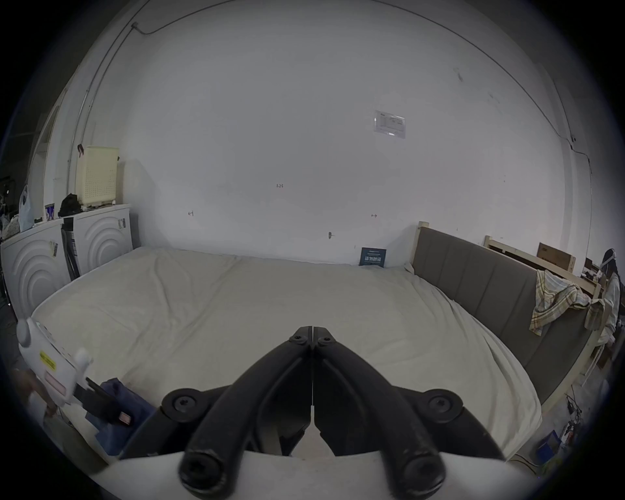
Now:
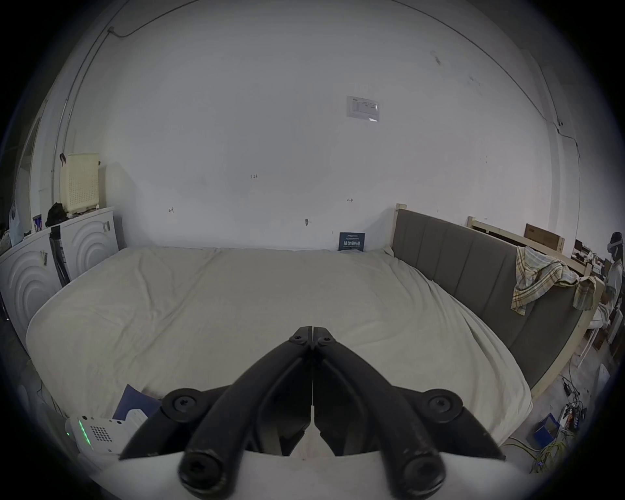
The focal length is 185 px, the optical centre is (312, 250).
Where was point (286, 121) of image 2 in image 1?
[313, 132]
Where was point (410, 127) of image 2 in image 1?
[434, 144]
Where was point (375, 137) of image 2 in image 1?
[400, 153]
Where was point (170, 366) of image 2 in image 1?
[193, 380]
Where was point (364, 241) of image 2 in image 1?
[385, 257]
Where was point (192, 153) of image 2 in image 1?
[216, 158]
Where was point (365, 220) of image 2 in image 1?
[387, 236]
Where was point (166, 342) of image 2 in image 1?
[187, 354]
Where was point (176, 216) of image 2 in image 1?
[196, 220]
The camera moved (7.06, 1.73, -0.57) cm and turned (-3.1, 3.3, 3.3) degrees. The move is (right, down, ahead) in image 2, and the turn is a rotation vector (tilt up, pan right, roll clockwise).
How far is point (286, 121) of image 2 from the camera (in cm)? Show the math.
Match in image 1: (313, 132)
Lens distortion: too large to triangulate
Depth by eye ~ 96.0 cm
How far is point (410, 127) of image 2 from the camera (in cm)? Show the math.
Match in image 1: (434, 144)
Lens distortion: too large to triangulate
Depth by eye ~ 100.8 cm
